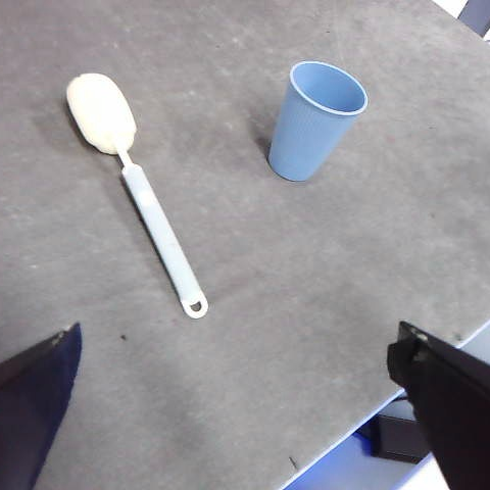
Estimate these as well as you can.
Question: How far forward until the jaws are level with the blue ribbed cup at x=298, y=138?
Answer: about 36.6 cm

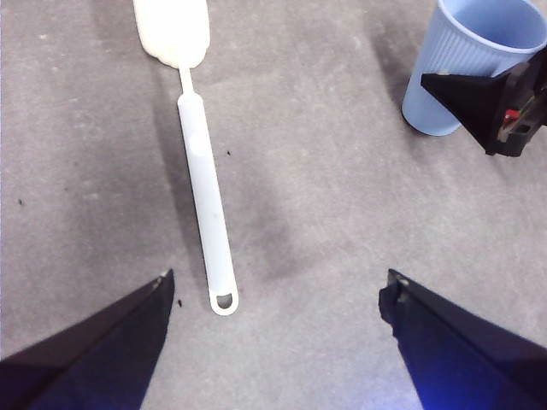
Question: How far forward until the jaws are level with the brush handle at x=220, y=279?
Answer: about 11.7 cm

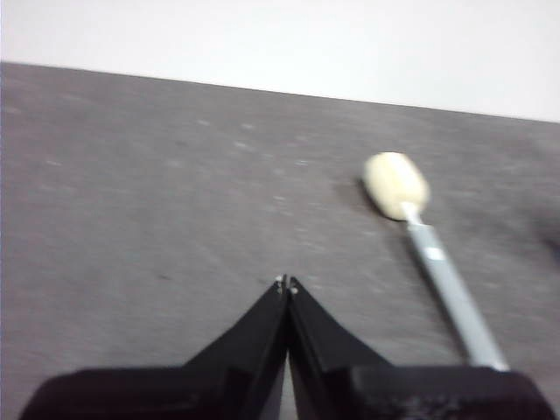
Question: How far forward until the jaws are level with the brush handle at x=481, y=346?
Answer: about 11.1 cm

